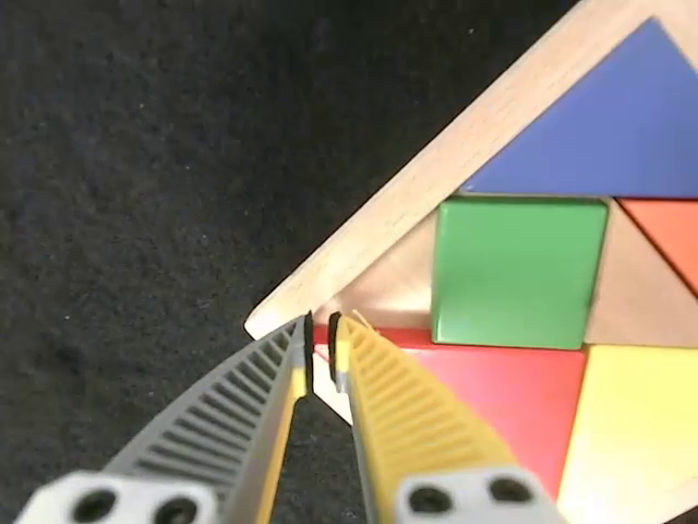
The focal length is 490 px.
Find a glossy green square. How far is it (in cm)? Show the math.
Pixel: (518, 269)
Opposite edges: (432, 267), (595, 275)
Apparent size = √((595 - 432)² + (275 - 267)²) = 163 px
True size ≈ 3.8 cm
Depth = focal length · true size / apparent size = 490 · 3.8 / 163 = 11.4 cm
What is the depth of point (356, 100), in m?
0.111
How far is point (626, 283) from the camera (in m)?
0.120
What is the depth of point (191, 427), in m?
0.088
